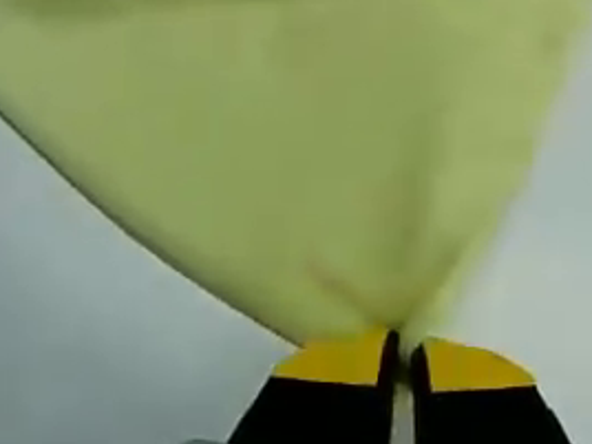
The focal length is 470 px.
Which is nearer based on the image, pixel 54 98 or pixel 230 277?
pixel 230 277

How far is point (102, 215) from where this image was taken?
0.154 meters

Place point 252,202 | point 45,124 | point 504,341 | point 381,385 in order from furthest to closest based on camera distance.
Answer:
1. point 45,124
2. point 252,202
3. point 504,341
4. point 381,385

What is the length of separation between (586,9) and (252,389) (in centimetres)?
19.1

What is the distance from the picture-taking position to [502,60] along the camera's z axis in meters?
0.144

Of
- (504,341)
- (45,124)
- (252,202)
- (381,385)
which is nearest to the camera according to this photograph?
(381,385)

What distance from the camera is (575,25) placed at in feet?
0.489

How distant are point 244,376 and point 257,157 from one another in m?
0.068

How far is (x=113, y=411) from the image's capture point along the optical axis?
0.132m

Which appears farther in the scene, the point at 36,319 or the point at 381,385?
the point at 36,319

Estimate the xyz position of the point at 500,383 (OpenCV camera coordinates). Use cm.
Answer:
(4.0, 3.5, 8.6)

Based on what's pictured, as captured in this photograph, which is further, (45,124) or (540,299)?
(45,124)

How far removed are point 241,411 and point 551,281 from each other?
0.322ft

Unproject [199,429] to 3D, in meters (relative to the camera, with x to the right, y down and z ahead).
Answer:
(-0.030, 0.062, 0.127)

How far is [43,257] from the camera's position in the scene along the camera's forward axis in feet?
0.504

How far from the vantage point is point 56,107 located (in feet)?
0.554

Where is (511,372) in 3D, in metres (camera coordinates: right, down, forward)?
(0.043, 0.034, 0.088)

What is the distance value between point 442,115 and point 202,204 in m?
0.081

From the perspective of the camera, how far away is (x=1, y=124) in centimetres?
17.8

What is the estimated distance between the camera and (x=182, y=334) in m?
0.138

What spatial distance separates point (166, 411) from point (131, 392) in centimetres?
1.3

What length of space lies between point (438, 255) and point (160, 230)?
0.278 ft

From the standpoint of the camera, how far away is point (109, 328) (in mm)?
141
